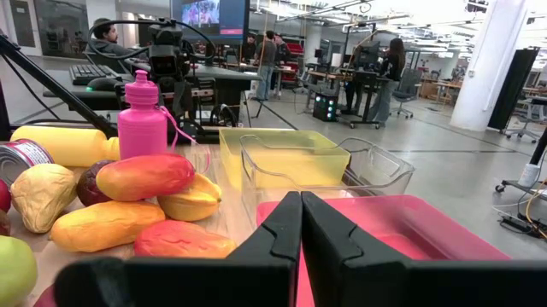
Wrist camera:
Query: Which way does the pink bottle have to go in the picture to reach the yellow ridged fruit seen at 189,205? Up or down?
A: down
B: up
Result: A
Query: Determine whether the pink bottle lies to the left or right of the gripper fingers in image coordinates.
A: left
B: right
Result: A
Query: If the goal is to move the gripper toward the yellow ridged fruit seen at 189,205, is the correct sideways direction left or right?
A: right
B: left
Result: B
